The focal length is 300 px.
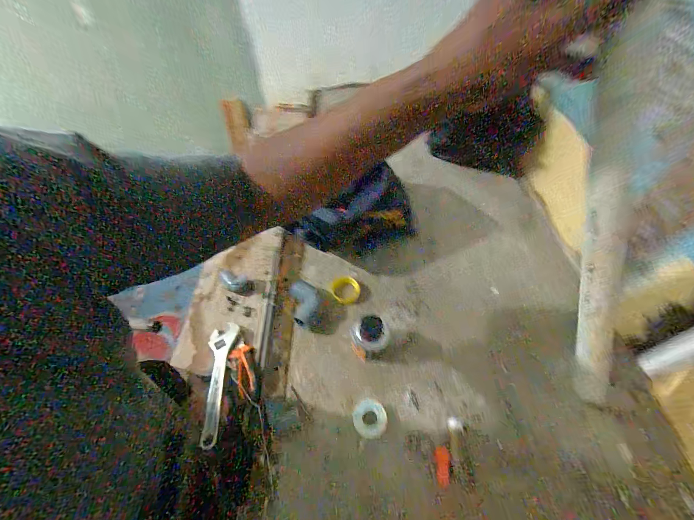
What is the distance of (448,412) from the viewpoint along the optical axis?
19.25 inches

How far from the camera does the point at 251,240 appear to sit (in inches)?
30.41

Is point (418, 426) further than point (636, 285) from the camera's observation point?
No

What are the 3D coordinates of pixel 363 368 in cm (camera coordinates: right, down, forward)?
(3.1, 19.7, 54.4)

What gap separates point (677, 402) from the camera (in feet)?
1.490

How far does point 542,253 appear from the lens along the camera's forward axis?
2.059ft

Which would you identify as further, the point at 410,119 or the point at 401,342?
the point at 401,342

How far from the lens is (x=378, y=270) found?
728mm

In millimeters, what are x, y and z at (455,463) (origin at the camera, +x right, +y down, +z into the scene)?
(167, 312, 459)

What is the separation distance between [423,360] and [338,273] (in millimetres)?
308

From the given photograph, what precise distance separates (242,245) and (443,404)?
23.31 inches

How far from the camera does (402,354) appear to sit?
0.547 metres

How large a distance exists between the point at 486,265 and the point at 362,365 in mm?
369

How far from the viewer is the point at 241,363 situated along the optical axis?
1.968 feet

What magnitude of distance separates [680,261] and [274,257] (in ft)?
2.594

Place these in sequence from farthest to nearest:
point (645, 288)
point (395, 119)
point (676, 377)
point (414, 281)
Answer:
point (414, 281)
point (645, 288)
point (676, 377)
point (395, 119)

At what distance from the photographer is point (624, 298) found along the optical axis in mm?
553

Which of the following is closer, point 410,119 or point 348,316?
point 410,119

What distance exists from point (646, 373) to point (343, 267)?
593 millimetres

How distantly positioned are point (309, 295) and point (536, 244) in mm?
494

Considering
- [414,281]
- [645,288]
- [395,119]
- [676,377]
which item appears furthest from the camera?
[414,281]

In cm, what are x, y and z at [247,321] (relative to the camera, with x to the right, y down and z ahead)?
(-22.6, 14.2, 68.3)

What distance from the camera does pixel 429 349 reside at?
0.552 metres
